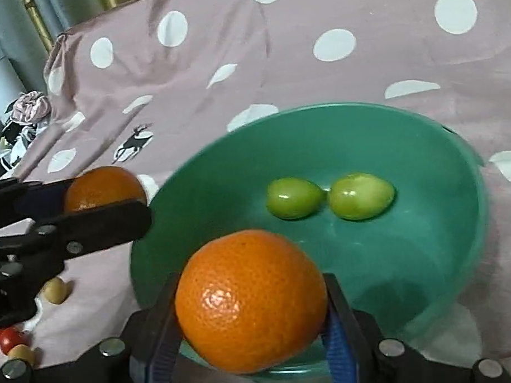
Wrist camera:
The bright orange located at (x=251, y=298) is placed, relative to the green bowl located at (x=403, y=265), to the left in this shot.
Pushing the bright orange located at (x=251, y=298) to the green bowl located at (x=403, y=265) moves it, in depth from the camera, farther
